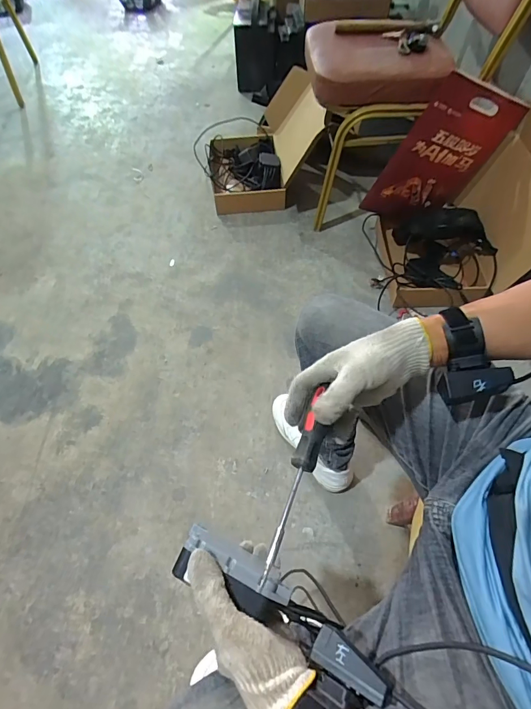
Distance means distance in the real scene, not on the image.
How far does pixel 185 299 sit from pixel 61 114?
3.477 feet

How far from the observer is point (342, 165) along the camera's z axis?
1234 mm

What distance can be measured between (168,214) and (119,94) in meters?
0.669

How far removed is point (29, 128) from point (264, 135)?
3.145 ft

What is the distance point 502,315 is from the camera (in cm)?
39.1

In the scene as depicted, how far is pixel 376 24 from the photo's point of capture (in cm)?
94.5

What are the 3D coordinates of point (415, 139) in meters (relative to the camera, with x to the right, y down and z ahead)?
(0.389, -0.558, 0.983)

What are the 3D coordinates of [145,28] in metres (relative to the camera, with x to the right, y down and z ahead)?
(-0.558, -1.510, 1.745)

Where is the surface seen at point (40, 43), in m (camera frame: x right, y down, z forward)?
(-1.002, -1.388, 1.682)

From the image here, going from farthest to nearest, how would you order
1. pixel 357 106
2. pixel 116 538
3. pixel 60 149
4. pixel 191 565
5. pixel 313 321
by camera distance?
1. pixel 60 149
2. pixel 357 106
3. pixel 116 538
4. pixel 313 321
5. pixel 191 565

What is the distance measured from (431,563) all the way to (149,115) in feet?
5.468

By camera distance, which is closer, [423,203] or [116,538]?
[116,538]

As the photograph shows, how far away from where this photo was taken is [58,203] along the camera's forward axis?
4.355 feet

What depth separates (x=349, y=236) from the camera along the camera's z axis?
1250mm

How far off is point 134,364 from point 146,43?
4.923 ft

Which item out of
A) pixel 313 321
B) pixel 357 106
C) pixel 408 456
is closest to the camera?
pixel 408 456

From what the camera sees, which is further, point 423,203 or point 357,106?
point 423,203

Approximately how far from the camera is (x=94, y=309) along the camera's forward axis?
114.5 cm

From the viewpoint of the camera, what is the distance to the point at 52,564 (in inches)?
32.13

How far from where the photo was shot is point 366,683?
31.9 cm

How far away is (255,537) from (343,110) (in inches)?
41.97

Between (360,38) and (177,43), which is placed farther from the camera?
(177,43)

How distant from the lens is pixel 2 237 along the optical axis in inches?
50.27
